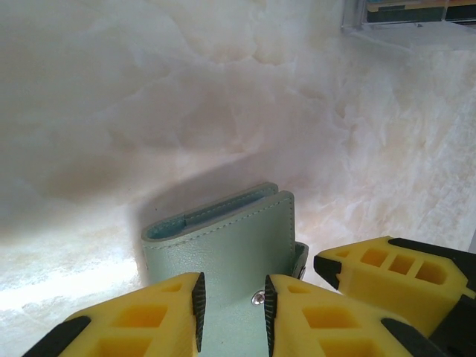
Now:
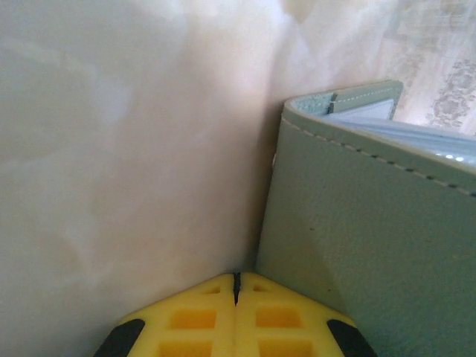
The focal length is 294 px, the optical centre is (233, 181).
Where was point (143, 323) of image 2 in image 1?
on the gripper
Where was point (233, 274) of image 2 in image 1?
on the gripper
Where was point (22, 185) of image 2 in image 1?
out of view
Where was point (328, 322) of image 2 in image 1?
on the gripper
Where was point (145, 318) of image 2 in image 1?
on the gripper
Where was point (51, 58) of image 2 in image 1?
out of view
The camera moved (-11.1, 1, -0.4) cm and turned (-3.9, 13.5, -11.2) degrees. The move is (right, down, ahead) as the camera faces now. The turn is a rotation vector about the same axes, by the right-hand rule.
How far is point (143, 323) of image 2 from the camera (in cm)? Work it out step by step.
In image 1: it moves with the camera, so can't triangulate
Depth by eye ≈ 6.1 cm
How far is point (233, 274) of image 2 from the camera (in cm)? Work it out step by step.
In image 1: it moves with the camera, so can't triangulate
Depth by eye ≈ 8.6 cm
